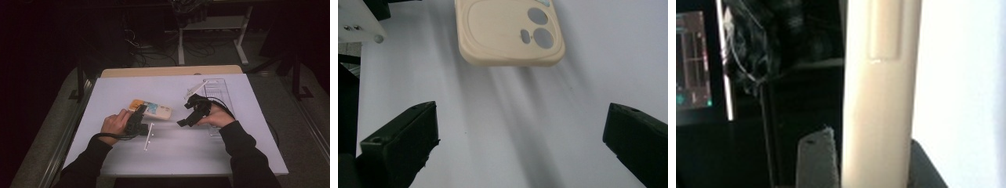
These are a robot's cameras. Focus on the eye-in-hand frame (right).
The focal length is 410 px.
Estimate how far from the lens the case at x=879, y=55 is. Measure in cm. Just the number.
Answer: 7.7
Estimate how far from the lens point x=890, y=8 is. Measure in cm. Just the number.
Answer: 7.6
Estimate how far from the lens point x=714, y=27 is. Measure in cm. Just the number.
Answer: 150.9
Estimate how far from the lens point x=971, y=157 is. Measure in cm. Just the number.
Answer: 24.1
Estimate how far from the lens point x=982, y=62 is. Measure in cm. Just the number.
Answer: 22.4
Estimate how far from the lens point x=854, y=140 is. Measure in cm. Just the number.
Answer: 7.8
